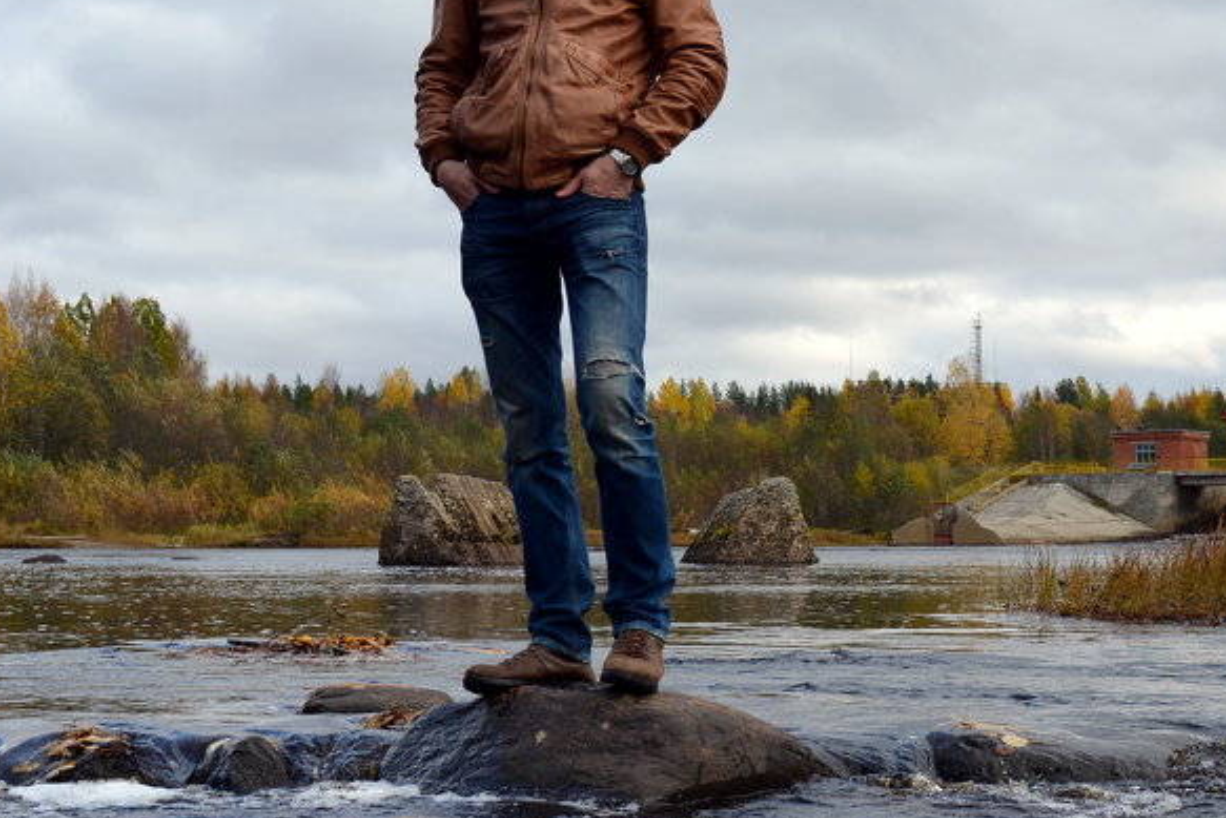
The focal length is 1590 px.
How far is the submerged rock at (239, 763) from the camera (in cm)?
548.0
